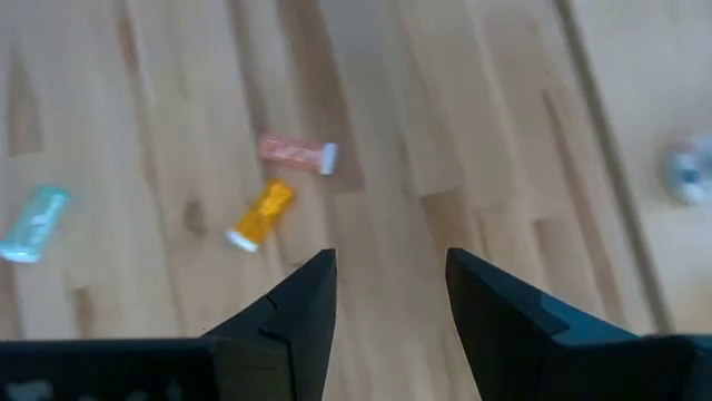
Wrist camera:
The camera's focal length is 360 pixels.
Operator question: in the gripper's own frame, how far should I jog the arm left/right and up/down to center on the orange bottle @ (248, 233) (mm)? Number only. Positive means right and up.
[-104, -72]
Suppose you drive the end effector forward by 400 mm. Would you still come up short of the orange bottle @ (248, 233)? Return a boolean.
false
